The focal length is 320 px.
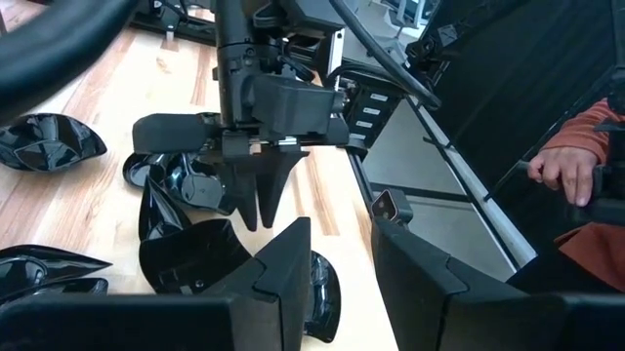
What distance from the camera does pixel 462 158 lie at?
238.8 cm

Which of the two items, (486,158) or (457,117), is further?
(457,117)

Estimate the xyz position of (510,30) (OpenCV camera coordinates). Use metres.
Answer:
(1.296, -0.981, 2.072)

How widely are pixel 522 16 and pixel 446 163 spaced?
3.457 feet

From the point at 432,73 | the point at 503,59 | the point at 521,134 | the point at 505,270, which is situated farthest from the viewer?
the point at 503,59

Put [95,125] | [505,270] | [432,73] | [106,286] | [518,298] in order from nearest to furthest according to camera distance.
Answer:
[518,298]
[106,286]
[95,125]
[432,73]
[505,270]

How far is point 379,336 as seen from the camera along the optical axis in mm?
317

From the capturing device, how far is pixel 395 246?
8.3 centimetres

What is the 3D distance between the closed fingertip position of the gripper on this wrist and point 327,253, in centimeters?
27.2

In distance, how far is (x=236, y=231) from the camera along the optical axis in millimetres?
352

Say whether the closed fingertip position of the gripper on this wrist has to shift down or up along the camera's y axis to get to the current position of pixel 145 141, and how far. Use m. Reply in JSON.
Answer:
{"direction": "up", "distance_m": 0.045}

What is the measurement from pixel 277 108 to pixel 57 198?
0.26 meters

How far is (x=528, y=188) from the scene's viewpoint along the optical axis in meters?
1.89

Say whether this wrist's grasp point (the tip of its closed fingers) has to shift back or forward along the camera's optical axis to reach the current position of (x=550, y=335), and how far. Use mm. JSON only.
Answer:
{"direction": "back", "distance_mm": 73}

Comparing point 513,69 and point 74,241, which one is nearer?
point 74,241

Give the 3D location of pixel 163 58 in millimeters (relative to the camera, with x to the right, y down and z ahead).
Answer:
(-262, -208, 545)

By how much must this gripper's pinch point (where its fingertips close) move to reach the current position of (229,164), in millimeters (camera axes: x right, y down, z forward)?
(-83, -31, 164)

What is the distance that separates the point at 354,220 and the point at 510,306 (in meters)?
0.38

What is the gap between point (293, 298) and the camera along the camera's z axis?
0.07 m

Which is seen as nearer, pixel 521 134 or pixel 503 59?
pixel 521 134

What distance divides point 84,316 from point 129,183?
0.36 metres

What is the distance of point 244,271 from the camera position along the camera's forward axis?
0.221 feet

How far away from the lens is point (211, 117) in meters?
0.26

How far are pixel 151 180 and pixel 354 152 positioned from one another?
0.32m

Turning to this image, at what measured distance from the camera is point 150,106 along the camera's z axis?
448mm

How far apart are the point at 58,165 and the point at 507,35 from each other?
253.9cm

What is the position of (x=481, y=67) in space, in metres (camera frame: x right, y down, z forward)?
(1.214, -0.805, 2.277)
